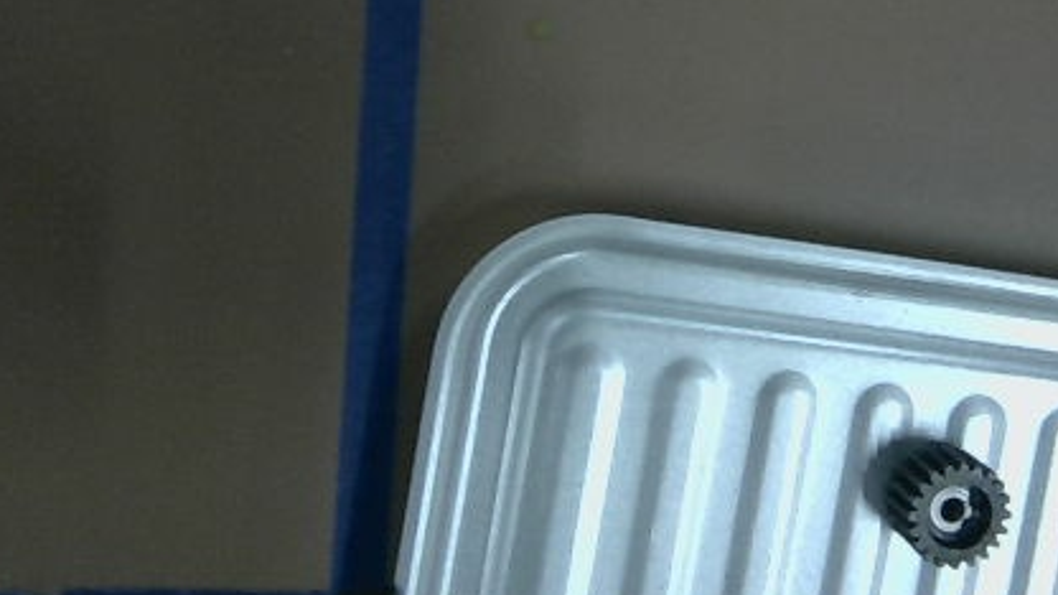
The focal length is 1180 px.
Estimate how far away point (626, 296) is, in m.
0.224
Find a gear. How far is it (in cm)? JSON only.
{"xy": [944, 494], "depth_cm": 22.8}
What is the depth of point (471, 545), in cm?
22.2
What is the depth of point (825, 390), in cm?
23.2
